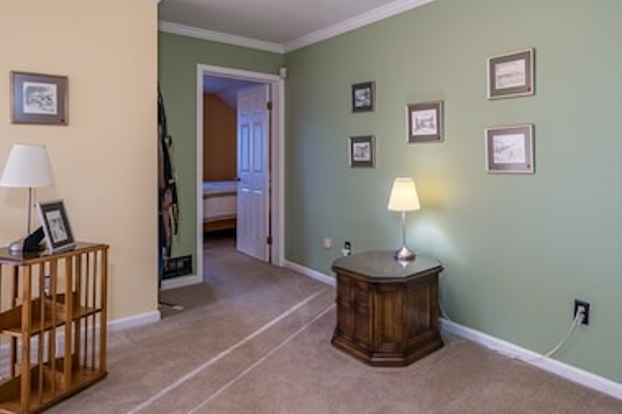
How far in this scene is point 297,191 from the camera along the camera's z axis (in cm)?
479

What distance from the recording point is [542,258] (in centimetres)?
250

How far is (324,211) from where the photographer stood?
440 centimetres

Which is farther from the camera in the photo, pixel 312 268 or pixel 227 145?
pixel 227 145

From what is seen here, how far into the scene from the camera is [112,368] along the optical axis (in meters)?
2.88

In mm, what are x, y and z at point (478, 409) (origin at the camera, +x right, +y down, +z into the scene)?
(858, 1010, 2212)

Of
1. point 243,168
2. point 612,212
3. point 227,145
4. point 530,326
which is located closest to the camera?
point 612,212

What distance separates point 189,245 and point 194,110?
4.37ft

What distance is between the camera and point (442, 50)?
9.72 ft

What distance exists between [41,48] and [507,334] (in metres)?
3.55

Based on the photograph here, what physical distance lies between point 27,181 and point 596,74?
3.11 m

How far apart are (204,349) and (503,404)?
73.7 inches

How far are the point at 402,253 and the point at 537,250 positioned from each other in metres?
0.90

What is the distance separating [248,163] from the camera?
5.58 m

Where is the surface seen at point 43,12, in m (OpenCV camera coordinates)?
(-1.72, -1.29, 2.98)

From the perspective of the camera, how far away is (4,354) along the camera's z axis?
3071mm

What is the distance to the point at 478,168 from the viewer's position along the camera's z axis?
2805 millimetres

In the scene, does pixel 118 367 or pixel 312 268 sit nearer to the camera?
pixel 118 367

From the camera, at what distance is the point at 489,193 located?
9.02 ft

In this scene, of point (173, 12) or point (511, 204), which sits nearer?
point (511, 204)

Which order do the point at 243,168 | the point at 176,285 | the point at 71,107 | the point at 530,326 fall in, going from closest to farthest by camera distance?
1. the point at 530,326
2. the point at 71,107
3. the point at 176,285
4. the point at 243,168

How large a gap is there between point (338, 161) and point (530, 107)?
6.60ft

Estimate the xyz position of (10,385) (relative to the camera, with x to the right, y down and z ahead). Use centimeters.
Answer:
(-157, 92, 268)
